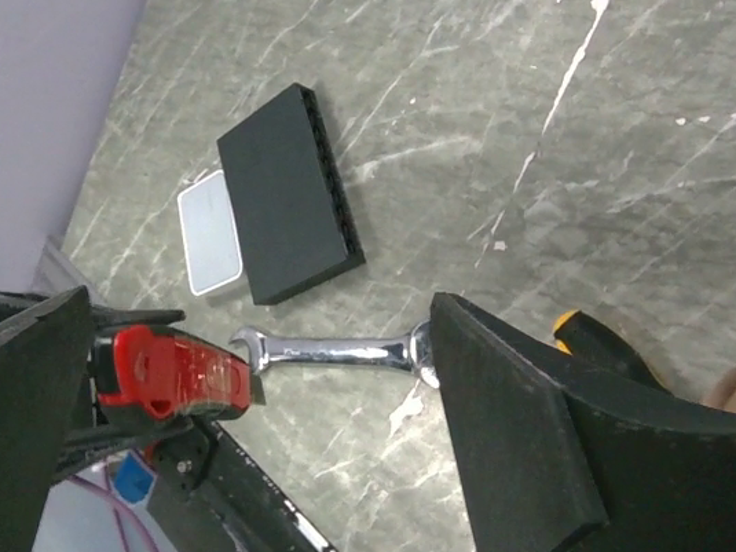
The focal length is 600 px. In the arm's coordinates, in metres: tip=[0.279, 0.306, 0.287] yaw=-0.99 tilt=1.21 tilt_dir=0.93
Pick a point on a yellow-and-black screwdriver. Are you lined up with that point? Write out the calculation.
Yellow-and-black screwdriver: at (588, 340)
Where the gripper would land if lowered vertically: (578, 330)
Error right in the picture ~ 0.005 m
Error up in the picture ~ -0.006 m
Picture right, in the arm's axes = (cos(yaw), sin(yaw)) = (cos(-0.99), sin(-0.99)) = (0.549, -0.836)
Picture up, in the arm's axes = (-sin(yaw), cos(yaw)) = (0.836, 0.549)
Move = error right * picture right + error up * picture up = 0.005 * (0.549, -0.836) + (-0.006) * (0.836, 0.549) = (-0.002, -0.007) m
Goal = tip + move = (0.279, 0.306) + (-0.002, -0.007) = (0.277, 0.299) m
Length of the move = sqrt((-0.002)**2 + (-0.007)**2) = 0.007 m
Lined up (within 0.02 m)? 0.007 < 0.02, so yes
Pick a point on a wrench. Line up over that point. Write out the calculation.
Wrench: at (401, 354)
Where the gripper would land if lowered vertically: (578, 330)
Error right in the picture ~ -0.125 m
Error up in the picture ~ -0.014 m
Picture right, in the arm's axes = (cos(yaw), sin(yaw)) = (cos(-0.99), sin(-0.99)) = (0.549, -0.836)
Picture up, in the arm's axes = (-sin(yaw), cos(yaw)) = (0.836, 0.549)
Move = error right * picture right + error up * picture up = -0.125 * (0.549, -0.836) + (-0.014) * (0.836, 0.549) = (-0.080, 0.097) m
Goal = tip + move = (0.279, 0.306) + (-0.080, 0.097) = (0.199, 0.403) m
Length of the move = sqrt((-0.080)**2 + 0.097**2) = 0.126 m
Lined up already (within 0.02 m)? 0.126 >= 0.02, so no
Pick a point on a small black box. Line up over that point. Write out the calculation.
Small black box: at (292, 211)
Where the gripper would land if lowered vertically: (578, 330)
Error right in the picture ~ -0.206 m
Error up in the picture ~ 0.098 m
Picture right, in the arm's axes = (cos(yaw), sin(yaw)) = (cos(-0.99), sin(-0.99)) = (0.549, -0.836)
Picture up, in the arm's axes = (-sin(yaw), cos(yaw)) = (0.836, 0.549)
Move = error right * picture right + error up * picture up = -0.206 * (0.549, -0.836) + 0.098 * (0.836, 0.549) = (-0.031, 0.226) m
Goal = tip + move = (0.279, 0.306) + (-0.031, 0.226) = (0.248, 0.532) m
Length of the move = sqrt((-0.031)**2 + 0.226**2) = 0.228 m
Lined up already (within 0.02 m)? 0.228 >= 0.02, so no
